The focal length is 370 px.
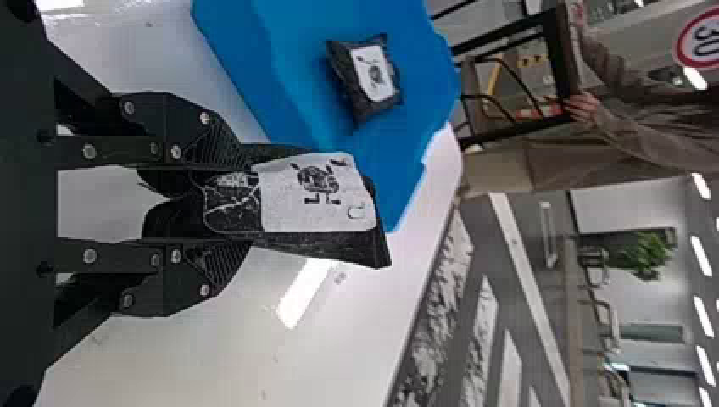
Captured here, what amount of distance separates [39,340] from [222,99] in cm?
21.5

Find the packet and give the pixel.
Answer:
(317, 199)

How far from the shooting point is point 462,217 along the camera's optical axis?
2859 mm

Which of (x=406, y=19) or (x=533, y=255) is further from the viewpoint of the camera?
(x=533, y=255)

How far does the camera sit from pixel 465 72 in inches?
80.13

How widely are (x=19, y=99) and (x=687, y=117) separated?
156.5 centimetres

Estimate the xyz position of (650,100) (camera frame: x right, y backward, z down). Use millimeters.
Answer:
(1029, -1318, -365)

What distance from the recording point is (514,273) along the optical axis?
3.96 m

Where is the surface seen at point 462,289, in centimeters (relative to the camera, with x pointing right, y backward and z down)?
(69.4, -263.9, 62.7)

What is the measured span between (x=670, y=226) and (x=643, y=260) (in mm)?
900

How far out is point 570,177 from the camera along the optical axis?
4.350 ft

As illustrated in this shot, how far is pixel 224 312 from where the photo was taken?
247mm

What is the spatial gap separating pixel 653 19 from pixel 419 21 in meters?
5.85

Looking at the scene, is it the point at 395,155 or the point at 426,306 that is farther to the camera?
the point at 426,306

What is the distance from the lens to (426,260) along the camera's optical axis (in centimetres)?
51.5

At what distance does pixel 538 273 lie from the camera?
501.5 centimetres

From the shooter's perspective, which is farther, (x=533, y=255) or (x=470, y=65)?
(x=533, y=255)

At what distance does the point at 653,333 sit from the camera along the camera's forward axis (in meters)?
7.75
